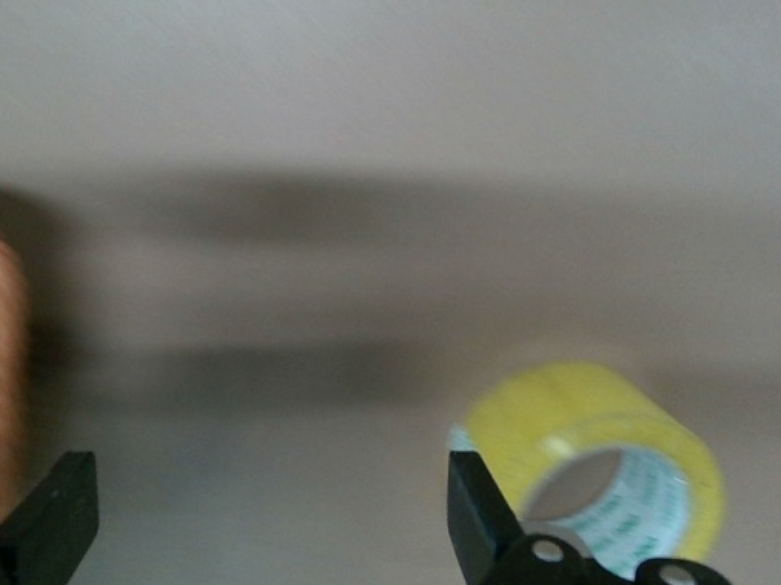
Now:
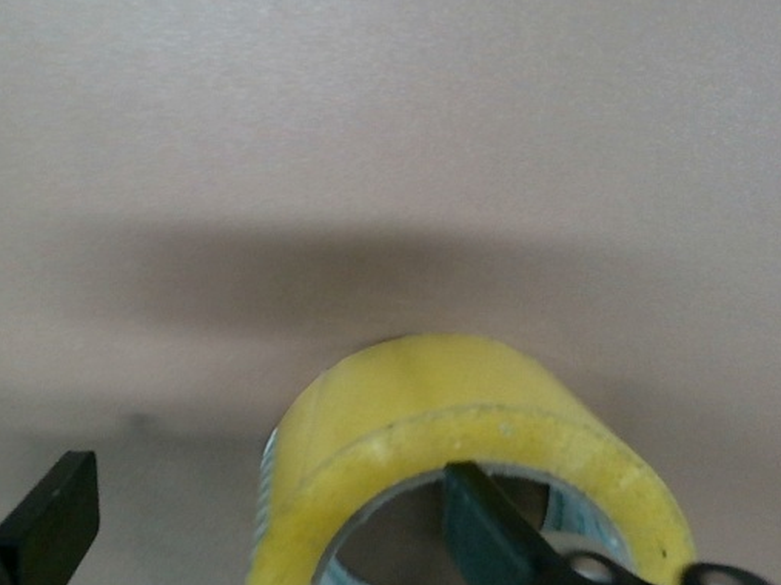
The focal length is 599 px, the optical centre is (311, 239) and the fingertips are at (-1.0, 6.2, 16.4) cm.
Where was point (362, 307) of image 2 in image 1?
[511, 342]
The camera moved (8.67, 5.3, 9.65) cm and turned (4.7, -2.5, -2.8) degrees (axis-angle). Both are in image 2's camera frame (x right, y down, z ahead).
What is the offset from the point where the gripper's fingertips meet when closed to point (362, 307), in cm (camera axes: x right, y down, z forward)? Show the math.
Match in image 1: (511, 342)
Lens distortion: small
Without the rotation = (511, 342) rotated by (-4.7, 2.5, 2.8) degrees = (538, 406)
Shift in x = 538 - 362 = 176 px
Pixels from centre = 538 - 311 = 227 px
Depth = (focal length * move right - pixels from centre * move ahead) / shift = (599 * 8.67 - 227 * 9.65) / 176 = (5193.33 - 2190.55) / 176 = 3002.78 / 176 = 17.1 cm
Right of the camera = (x - centre x) * depth / focal length = (362 - 311) * 17.1 / 599 = 1.5 cm
Down from the camera = (y - centre y) * depth / focal length = (307 - 239) * 17.1 / 599 = 1.9 cm
Offset = (right, down, depth) - fingertips = (1.5, 1.9, 17.1) - (-1.0, 6.2, 16.4) = (2.5, -4.3, 0.7) cm
Between the fingers? no
